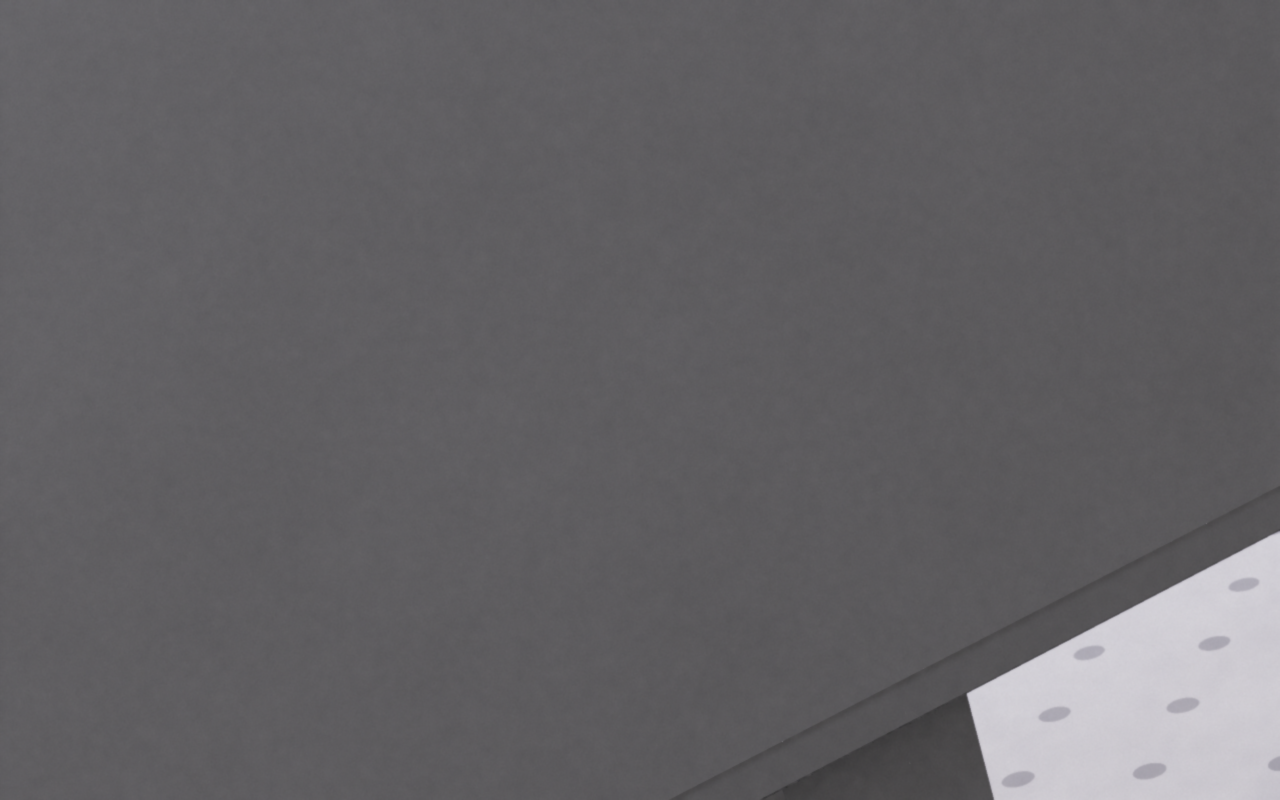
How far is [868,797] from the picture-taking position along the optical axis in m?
0.954

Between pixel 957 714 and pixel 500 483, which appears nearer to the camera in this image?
pixel 500 483

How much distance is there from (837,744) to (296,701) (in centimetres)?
14.3

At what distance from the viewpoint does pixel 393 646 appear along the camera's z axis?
87.0 cm

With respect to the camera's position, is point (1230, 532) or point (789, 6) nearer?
point (789, 6)

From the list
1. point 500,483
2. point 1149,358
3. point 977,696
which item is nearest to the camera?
point 500,483

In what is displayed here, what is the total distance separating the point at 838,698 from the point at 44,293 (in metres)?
0.225

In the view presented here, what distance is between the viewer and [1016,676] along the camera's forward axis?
1.283 metres

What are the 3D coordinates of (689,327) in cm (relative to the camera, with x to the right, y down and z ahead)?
(1.1, -1.6, 89.4)

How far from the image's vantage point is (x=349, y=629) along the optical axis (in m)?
0.864

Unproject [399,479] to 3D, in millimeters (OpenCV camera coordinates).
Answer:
(-52, 17, 864)

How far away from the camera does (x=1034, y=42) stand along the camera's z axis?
92.9 centimetres

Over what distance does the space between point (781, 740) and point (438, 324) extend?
13.8 centimetres

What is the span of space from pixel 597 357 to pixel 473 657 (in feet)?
0.236

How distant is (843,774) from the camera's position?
94.9cm

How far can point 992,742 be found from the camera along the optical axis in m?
1.242

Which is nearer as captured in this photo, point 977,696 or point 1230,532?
point 1230,532

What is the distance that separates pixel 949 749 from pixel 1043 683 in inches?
12.35

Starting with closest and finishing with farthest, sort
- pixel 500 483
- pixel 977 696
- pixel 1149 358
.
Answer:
pixel 500 483 → pixel 1149 358 → pixel 977 696

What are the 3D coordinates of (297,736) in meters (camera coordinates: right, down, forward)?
(-0.074, 0.073, 0.862)

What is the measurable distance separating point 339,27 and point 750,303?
0.402ft

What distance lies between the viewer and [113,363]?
82.5 centimetres

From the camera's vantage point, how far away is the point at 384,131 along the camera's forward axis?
848mm
